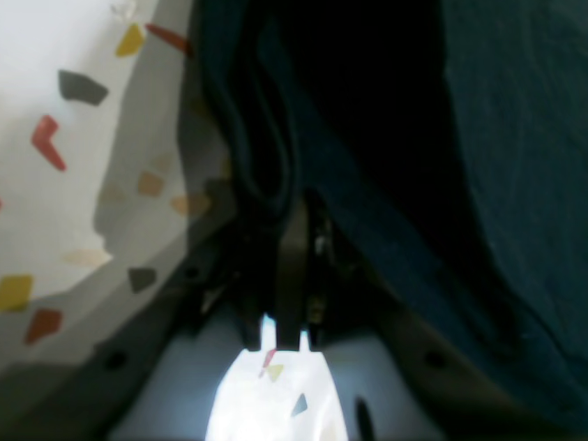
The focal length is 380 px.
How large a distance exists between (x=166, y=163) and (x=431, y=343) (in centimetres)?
7.7

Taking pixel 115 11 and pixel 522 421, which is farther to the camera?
pixel 115 11

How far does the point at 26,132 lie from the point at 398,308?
0.291 ft

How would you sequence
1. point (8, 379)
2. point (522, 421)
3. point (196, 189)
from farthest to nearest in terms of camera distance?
point (196, 189) > point (8, 379) > point (522, 421)

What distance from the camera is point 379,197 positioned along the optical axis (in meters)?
0.149

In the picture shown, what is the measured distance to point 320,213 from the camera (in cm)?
10.7

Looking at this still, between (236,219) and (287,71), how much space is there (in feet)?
0.165

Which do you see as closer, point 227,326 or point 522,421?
point 522,421

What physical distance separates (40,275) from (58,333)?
0.046 feet

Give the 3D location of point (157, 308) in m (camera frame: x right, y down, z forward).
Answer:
(-0.027, 0.018, 0.074)

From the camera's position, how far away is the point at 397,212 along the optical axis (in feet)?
0.504

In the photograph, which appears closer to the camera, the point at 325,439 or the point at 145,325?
the point at 145,325

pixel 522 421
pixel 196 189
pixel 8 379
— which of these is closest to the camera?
pixel 522 421

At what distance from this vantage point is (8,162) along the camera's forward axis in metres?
0.080

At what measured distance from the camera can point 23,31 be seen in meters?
0.082

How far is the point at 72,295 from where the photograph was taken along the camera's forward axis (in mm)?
86

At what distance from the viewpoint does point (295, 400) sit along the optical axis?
12.5cm

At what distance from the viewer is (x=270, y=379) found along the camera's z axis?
0.120 metres

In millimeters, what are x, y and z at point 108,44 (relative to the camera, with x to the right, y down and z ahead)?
(-46, -43, 93)

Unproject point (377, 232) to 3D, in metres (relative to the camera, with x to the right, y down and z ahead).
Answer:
(0.032, 0.005, 0.150)

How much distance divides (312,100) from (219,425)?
0.346 ft

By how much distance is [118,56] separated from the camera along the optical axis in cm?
9.5

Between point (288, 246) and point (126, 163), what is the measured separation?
0.046 metres
